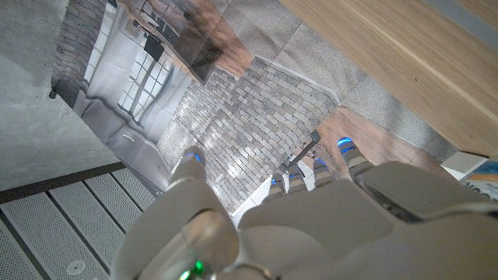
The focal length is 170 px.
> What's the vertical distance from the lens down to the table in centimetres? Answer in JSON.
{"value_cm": 16.9}
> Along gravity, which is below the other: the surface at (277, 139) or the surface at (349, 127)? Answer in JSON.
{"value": "surface at (349, 127)"}
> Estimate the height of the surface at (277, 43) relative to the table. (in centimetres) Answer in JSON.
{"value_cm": 7.2}
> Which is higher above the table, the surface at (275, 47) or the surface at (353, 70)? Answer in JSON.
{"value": "surface at (275, 47)"}
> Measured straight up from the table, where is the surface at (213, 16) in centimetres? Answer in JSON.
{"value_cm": 13.3}
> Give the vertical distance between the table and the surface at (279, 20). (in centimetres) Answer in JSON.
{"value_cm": 2.6}
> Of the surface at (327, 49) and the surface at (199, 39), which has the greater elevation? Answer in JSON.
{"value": "surface at (199, 39)"}
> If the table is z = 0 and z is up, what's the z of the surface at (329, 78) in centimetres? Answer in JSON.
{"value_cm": 5.0}
